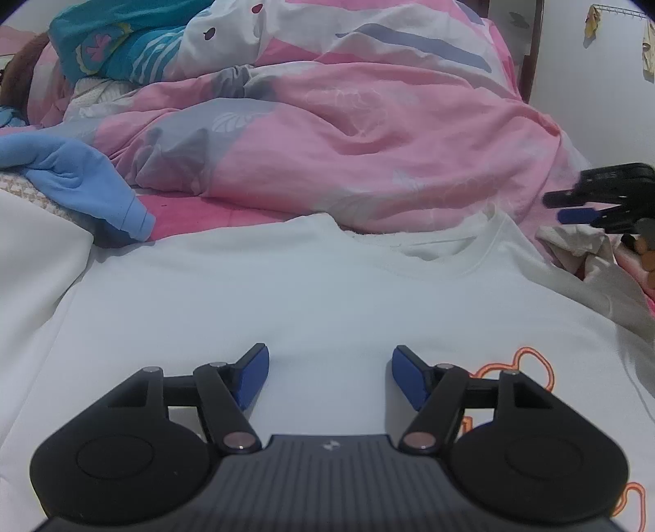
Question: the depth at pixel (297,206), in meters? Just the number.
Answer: 0.277

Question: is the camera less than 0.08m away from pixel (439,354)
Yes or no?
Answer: No

